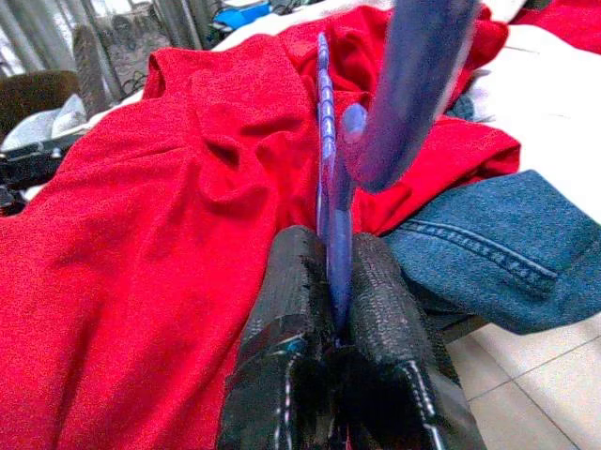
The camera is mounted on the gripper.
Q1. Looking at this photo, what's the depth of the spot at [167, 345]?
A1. 0.153 meters

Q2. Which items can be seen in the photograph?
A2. The photograph shows red fabric, blue denim, white fabric, a purple hanger-like object, black gripper fingers, and grey curtains in the background.

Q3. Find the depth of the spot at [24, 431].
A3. 0.132 meters

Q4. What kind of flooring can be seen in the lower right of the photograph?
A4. The flooring there consists of light-coloured tiles.

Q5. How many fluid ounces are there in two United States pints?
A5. There are 32 United States fluid ounces in two United States pints.

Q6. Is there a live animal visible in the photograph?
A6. No, there is no live animal visible in the photograph.

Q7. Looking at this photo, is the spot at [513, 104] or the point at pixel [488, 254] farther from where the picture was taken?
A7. the spot at [513, 104]

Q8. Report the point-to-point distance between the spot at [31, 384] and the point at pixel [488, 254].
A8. 0.189 meters

